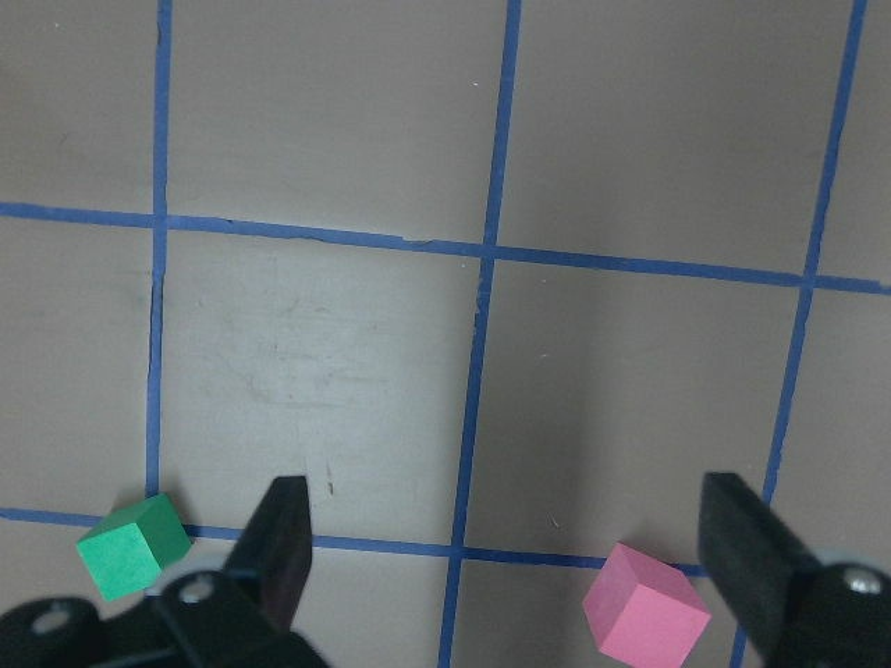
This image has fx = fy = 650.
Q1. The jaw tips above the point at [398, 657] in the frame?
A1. Yes.

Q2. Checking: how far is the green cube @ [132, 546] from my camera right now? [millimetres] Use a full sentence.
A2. The distance between the lens and the green cube @ [132, 546] is 451 millimeters.

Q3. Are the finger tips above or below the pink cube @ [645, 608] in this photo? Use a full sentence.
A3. The finger tips appear above the pink cube @ [645, 608] in the photo.

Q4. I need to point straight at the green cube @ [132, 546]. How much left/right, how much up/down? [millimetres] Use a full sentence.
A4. The gripper is lined up with the green cube @ [132, 546] once it moves 242 millimeters left and 168 millimeters down.

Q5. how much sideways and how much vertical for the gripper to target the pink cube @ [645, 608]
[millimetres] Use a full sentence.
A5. Pointing the fingers straight at the pink cube @ [645, 608] calls for a shift of 116 millimeters right and 217 millimeters down.

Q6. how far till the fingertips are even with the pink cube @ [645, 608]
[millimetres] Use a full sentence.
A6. The pink cube @ [645, 608] lies ahead of the gripper tips, along the gripper axis, by 266 millimeters.

